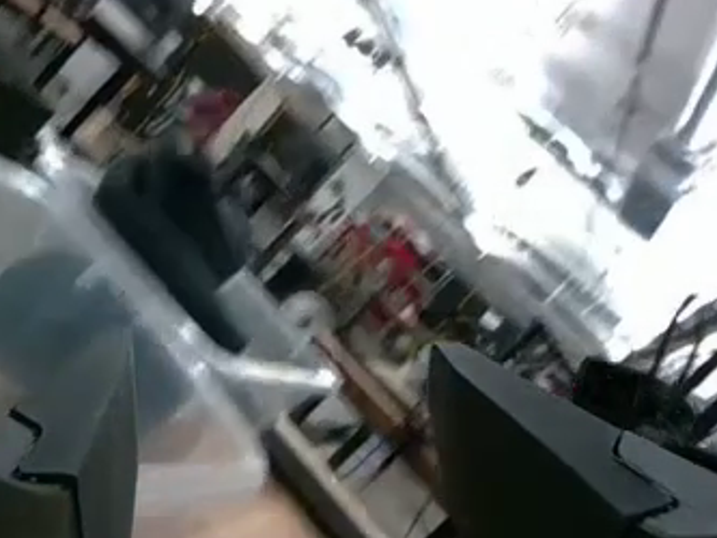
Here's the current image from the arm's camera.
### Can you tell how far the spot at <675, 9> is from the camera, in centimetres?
About 389.7 centimetres from the camera.

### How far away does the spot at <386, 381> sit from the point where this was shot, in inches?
It's 77.4 inches away.

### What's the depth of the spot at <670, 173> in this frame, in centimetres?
Looks like 480.7 centimetres.

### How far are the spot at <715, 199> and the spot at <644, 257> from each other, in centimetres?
Around 81.1 centimetres, point to point.

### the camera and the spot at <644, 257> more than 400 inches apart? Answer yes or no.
No

